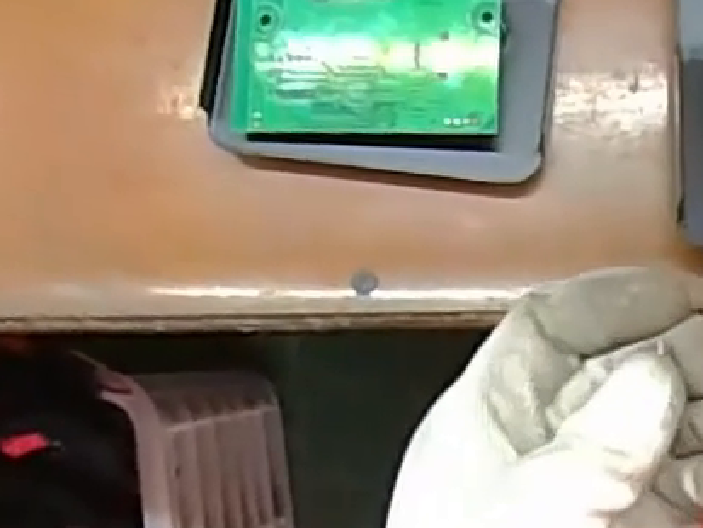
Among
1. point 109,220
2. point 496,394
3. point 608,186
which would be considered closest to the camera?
point 496,394

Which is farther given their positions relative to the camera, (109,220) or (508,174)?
(109,220)

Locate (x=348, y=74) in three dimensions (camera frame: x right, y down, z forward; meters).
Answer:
(-0.001, -0.052, 0.306)

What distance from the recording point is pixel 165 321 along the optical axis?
34.3cm

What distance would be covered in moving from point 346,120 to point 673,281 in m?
0.098

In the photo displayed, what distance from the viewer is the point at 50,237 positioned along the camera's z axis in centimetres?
34.9

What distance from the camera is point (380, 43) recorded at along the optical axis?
304 millimetres

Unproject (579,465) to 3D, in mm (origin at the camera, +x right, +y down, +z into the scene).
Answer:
(52, 46, 252)

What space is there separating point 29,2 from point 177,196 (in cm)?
7.6

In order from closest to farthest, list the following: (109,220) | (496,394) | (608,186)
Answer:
(496,394) < (608,186) < (109,220)

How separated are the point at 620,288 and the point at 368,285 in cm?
8.2

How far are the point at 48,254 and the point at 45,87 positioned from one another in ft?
0.166

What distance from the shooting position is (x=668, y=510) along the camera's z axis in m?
0.283

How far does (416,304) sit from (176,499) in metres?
0.531

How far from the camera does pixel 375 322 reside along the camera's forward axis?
328 millimetres

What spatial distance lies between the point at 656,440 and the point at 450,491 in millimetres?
50

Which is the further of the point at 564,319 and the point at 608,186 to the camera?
the point at 608,186

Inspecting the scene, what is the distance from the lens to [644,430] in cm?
25.7

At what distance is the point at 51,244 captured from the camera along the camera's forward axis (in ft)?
1.146

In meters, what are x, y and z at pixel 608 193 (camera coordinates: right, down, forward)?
(0.073, -0.020, 0.314)

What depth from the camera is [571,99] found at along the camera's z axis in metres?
0.318

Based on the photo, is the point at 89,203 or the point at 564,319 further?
the point at 89,203

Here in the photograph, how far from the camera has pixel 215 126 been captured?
32.4cm
